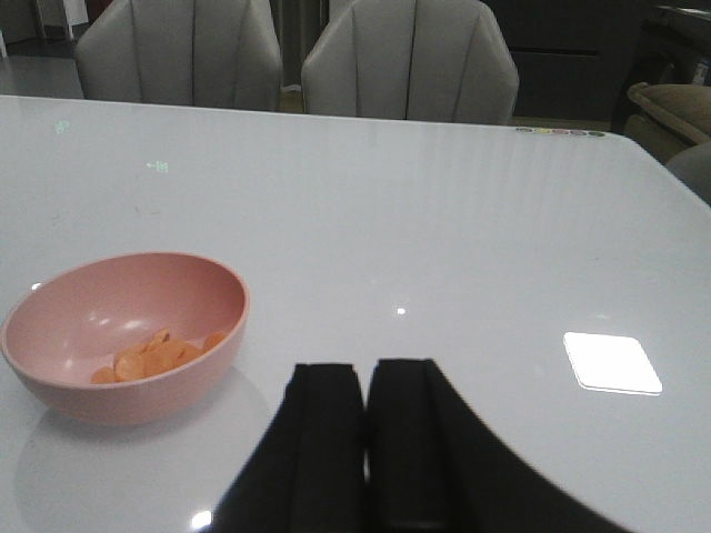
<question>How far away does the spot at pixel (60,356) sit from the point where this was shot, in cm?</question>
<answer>approx. 34.2cm</answer>
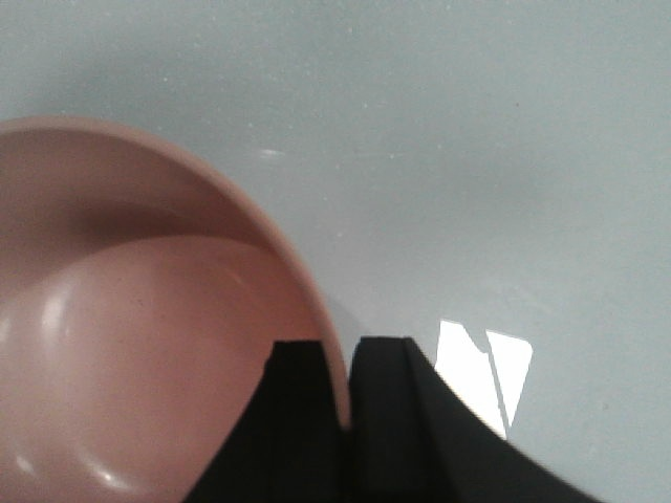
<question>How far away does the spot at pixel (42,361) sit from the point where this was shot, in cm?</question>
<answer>approx. 15.7cm</answer>
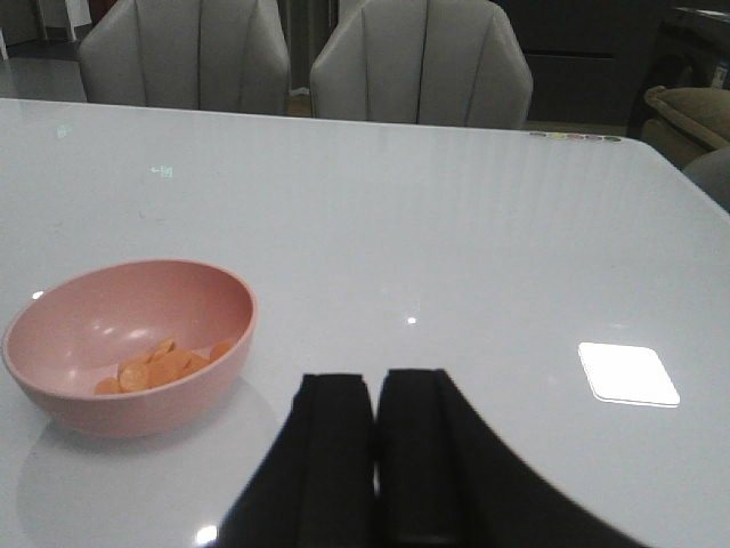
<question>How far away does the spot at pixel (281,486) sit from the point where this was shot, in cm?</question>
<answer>approx. 8.1cm</answer>
